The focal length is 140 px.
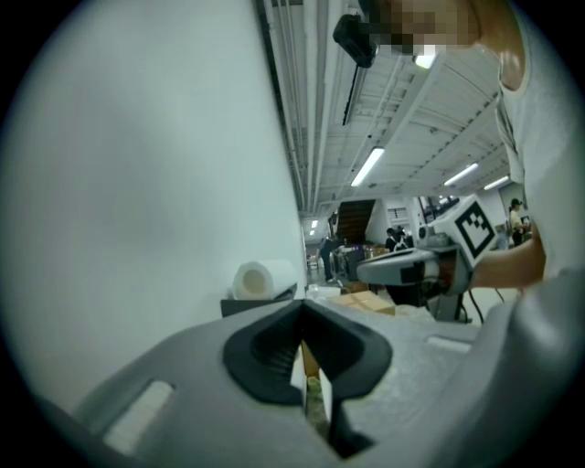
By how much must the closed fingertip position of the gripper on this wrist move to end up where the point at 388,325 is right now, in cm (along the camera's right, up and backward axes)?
(4.0, 0.5, 5.5)

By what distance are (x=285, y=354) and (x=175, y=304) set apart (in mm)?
94

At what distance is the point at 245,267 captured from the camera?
0.153 m

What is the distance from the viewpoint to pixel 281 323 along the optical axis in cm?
8.0

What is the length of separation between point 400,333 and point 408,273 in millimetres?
98

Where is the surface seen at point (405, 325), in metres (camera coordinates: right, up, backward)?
(0.055, -0.048, -0.051)

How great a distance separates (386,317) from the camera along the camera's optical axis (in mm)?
64

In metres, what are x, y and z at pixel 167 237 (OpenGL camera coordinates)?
(-0.101, -0.005, -0.086)

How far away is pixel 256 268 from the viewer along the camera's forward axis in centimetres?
15.2

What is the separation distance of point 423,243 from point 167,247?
0.289 meters

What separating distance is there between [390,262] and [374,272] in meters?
0.022

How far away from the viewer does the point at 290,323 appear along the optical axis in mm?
90

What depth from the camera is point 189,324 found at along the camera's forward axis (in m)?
0.091

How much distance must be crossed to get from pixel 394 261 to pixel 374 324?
0.317 feet

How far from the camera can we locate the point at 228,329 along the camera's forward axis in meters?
0.058

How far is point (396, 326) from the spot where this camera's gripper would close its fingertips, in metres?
0.072

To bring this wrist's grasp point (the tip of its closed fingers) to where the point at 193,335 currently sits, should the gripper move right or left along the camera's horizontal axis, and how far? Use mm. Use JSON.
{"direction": "left", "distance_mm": 57}

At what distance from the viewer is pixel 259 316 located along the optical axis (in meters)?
0.075

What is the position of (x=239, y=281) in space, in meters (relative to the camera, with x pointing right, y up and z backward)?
(-0.069, -0.061, -0.154)

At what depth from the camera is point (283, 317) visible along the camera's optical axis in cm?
8.4

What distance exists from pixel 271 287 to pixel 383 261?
5.11 inches
